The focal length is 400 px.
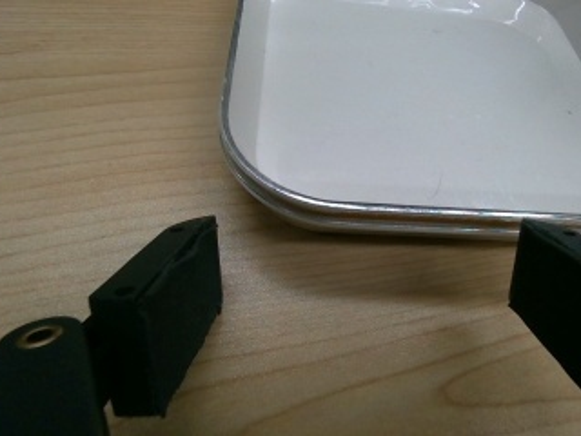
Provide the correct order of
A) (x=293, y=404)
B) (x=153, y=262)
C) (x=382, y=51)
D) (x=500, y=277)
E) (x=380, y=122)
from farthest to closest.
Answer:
1. (x=382, y=51)
2. (x=380, y=122)
3. (x=500, y=277)
4. (x=293, y=404)
5. (x=153, y=262)

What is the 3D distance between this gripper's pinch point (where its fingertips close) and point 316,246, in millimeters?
13

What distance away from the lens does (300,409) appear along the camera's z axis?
3.62 inches

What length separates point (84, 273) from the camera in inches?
4.18

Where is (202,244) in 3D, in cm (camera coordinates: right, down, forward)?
(-1.8, 0.5, 8.2)

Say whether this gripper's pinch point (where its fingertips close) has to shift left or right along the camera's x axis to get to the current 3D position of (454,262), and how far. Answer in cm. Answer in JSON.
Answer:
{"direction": "right", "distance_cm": 2.9}

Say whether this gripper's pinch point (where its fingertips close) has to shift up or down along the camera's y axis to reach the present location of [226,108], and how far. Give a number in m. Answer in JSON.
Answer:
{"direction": "up", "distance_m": 0.037}

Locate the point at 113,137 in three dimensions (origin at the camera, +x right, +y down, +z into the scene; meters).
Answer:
(-0.055, -0.026, 0.130)

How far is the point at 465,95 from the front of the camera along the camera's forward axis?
14.4 cm

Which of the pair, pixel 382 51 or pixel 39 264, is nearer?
pixel 39 264

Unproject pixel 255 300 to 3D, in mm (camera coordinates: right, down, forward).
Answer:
(-9, 22, 105)

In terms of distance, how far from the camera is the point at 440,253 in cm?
11.6

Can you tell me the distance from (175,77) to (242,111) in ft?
0.131

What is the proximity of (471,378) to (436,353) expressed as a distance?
0.010 metres

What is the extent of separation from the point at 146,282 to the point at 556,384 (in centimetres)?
10.4

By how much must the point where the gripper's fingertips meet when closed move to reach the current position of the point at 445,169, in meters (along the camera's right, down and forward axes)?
(0.030, -0.023, 0.012)

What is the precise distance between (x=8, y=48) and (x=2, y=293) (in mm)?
94

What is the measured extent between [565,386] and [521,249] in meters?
0.046

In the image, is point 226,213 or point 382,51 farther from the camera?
point 382,51

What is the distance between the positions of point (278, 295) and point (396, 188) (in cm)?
4.8

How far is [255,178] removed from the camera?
96mm

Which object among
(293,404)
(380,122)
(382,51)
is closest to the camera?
(293,404)

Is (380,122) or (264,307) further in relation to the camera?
(380,122)

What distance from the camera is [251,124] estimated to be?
0.411 feet

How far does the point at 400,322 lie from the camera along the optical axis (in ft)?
0.341

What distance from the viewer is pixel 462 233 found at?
10.0 cm

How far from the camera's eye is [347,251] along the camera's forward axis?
0.114 meters
